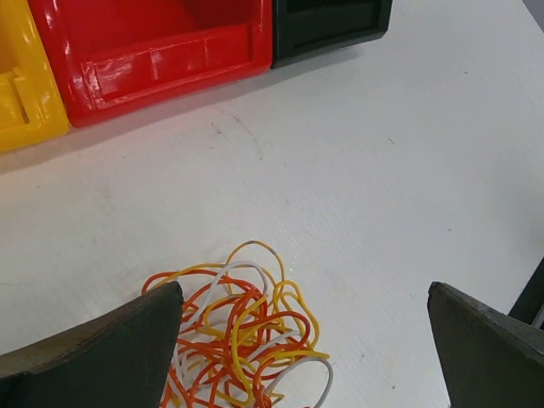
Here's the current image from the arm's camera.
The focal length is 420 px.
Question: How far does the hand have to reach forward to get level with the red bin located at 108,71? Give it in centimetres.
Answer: 9.4 cm.

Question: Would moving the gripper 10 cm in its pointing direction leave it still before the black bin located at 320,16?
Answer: Yes.

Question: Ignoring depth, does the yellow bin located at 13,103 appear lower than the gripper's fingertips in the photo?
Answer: No.

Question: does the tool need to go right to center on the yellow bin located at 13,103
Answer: No.

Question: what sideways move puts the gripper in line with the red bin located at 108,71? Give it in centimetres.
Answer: Left 8.8 cm.

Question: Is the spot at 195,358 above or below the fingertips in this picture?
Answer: Below.

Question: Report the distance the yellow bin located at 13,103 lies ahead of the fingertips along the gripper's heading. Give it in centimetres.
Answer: 6.6 cm.

